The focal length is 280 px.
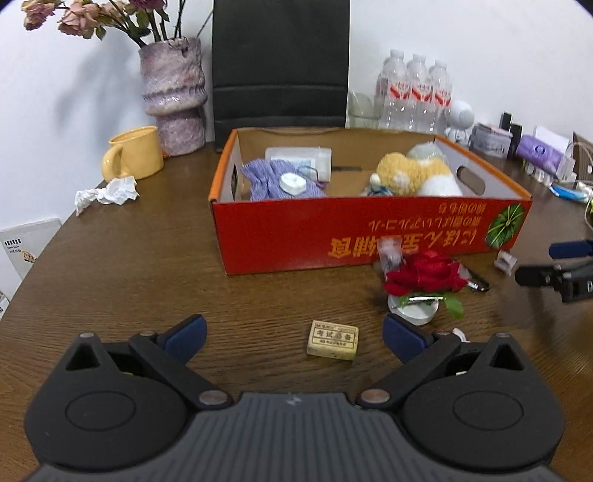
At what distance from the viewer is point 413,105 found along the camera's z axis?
55.2 centimetres

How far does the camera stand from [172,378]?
0.215 feet

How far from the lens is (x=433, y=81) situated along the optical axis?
52.5 cm

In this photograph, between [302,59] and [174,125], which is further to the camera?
[174,125]

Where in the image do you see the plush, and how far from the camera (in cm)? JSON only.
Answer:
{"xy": [411, 174], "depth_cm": 31.1}

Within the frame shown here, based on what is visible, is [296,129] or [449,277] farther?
[296,129]

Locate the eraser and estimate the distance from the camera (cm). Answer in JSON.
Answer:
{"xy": [333, 339], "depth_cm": 17.0}

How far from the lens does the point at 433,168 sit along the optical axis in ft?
0.99

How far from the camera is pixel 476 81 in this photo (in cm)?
55.3

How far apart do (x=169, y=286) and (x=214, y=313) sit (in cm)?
5.5

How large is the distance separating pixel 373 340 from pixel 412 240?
0.325 ft

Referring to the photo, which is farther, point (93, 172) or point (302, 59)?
point (93, 172)

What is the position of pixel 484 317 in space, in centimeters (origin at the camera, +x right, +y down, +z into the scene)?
(16.1, 5.9, 19.0)

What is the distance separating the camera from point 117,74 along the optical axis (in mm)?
457

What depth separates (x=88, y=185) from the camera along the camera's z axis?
60.2 cm

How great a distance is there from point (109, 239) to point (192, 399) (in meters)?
0.30

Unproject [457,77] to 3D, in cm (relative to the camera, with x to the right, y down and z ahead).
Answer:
(44.2, -46.5, 54.8)

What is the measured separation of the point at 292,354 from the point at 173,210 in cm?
24.6

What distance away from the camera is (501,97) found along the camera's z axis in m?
0.58
